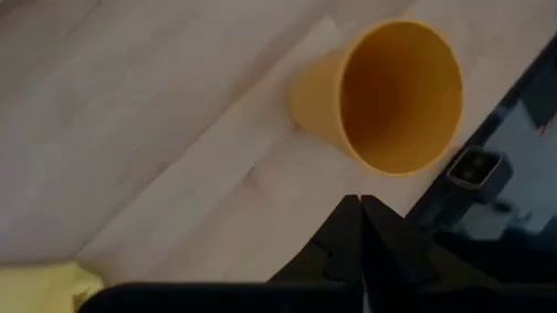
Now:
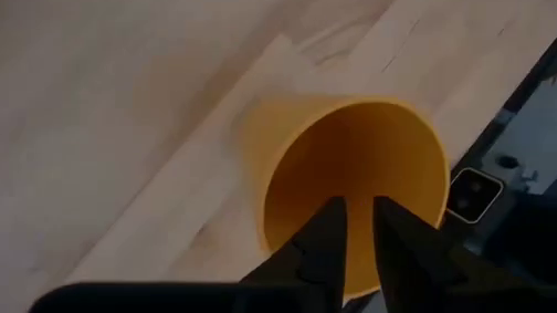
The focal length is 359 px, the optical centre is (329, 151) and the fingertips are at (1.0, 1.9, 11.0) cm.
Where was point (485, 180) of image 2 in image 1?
[486, 156]
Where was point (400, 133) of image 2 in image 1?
[423, 57]
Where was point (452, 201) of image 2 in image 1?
[459, 171]
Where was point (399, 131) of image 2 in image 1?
[421, 54]
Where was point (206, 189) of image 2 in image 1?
[257, 136]
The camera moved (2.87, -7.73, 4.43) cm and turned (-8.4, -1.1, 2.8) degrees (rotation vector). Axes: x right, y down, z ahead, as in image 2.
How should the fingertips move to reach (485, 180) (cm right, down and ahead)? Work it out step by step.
Match in image 1: (486, 156)
Lens distortion: small
With the camera's turn undone = (486, 156) rotated by (8.4, 1.1, -2.8) degrees = (495, 95)
Shift in y = 95 − 180 = -85 px
Pixels from centre = 95 − 151 = -56 px
Depth = (focal length × move down − pixels from centre × move ahead) / shift = (359 × (-7.73) − (-56) × 4.43) / (-85) = (-2775.07 − (-248.08)) / (-85) = -2526.99 / (-85) = 29.7 cm
Right of the camera = (x − centre x) × depth / focal length = (485 − 329) × 29.7 / 359 = 12.9 cm
Down from the camera = (y − centre y) × depth / focal length = (180 − 151) × 29.7 / 359 = 2.4 cm
Offset = (right, down, depth) − fingertips = (12.9, 2.4, 29.7) − (1.0, 1.9, 11.0) = (11.9, 0.5, 18.7) cm
Between the fingers? no
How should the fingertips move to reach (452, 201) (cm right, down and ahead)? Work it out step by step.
Match in image 1: (459, 171)
Lens distortion: small
With the camera's turn undone = (459, 171) rotated by (8.4, 1.1, -2.8) degrees = (467, 112)
Shift in y = 112 − 201 = -89 px
Pixels from centre = 112 − 151 = -39 px
Depth = (focal length × move down − pixels from centre × move ahead) / shift = (359 × (-7.73) − (-39) × 4.43) / (-89) = (-2775.07 − (-172.77)) / (-89) = -2602.3 / (-89) = 29.2 cm
Right of the camera = (x − centre x) × depth / focal length = (452 − 329) × 29.2 / 359 = 10.0 cm
Down from the camera = (y − centre y) × depth / focal length = (201 − 151) × 29.2 / 359 = 4.1 cm
Offset = (right, down, depth) − fingertips = (10.0, 4.1, 29.2) − (1.0, 1.9, 11.0) = (9.0, 2.2, 18.2) cm
Between the fingers? no
